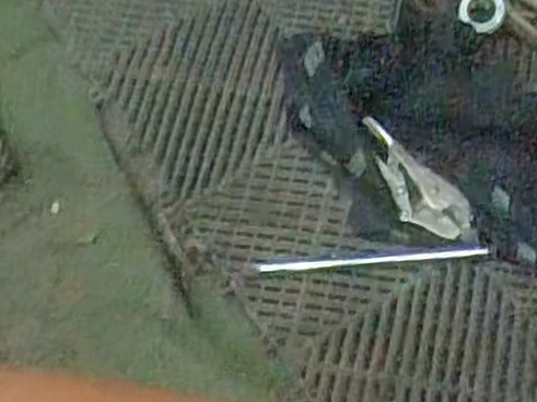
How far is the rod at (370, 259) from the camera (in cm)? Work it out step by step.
Endpoints: (253, 268), (490, 250)
Physical size ≈ 21.9 cm
Size in the image = sqrt((490 - 253)^2 + (268 - 250)^2) = 238 px
Focal length ≈ 840 px
Depth = focal length * physical size / size in the image = 840 * 21.9 / 238 = 77.3 cm
